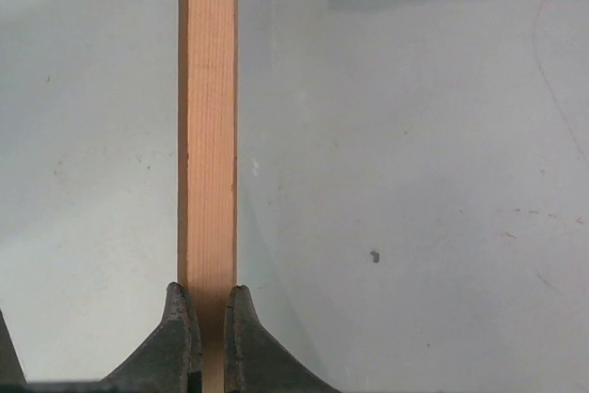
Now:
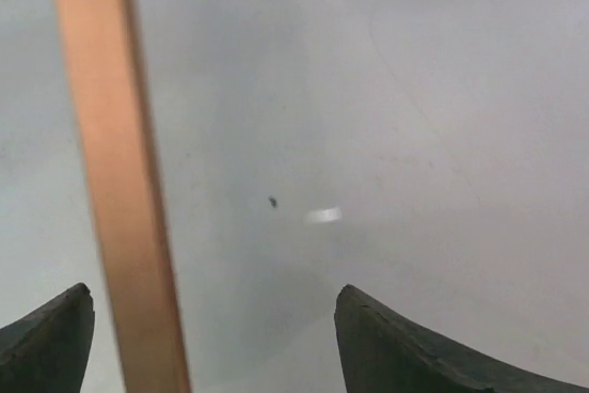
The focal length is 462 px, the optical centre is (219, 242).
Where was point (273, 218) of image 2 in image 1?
[371, 274]
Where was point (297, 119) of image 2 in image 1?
[419, 149]
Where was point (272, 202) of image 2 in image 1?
[374, 256]
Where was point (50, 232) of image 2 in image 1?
[108, 271]
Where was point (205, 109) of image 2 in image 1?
[306, 128]
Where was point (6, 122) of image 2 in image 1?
[65, 128]
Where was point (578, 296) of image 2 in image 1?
out of view
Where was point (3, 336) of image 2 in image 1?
on the gripper
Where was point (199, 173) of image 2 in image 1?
[289, 212]
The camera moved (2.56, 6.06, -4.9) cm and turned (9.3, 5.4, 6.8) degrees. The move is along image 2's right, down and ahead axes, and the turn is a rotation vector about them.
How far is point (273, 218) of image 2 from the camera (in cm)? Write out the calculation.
Same point in image 1: (371, 274)
Lens distortion: small
Corrected for the turn = (371, 274) rotated by (-9.3, -5.4, -6.8) degrees = (334, 333)
Shift in y = 333 − 218 = 115 px
Pixels from centre = 333 − 242 = 91 px
Depth = (focal length × move down − pixels from centre × move ahead) / shift = (462 × 6.06 − 91 × (-4.9)) / 115 = (2799.72 − (-445.9)) / 115 = 3245.62 / 115 = 28.2 cm
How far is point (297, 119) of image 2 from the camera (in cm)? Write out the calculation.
Same point in image 1: (419, 149)
Lens distortion: small
Corrected for the turn = (419, 149) rotated by (-9.3, -5.4, -6.8) degrees = (358, 208)
Shift in y = 208 − 119 = 89 px
Pixels from centre = 208 − 242 = -34 px
Depth = (focal length × move down − pixels from centre × move ahead) / shift = (462 × 6.06 − (-34) × (-4.9)) / 89 = (2799.72 − 166.6) / 89 = 2633.12 / 89 = 29.6 cm
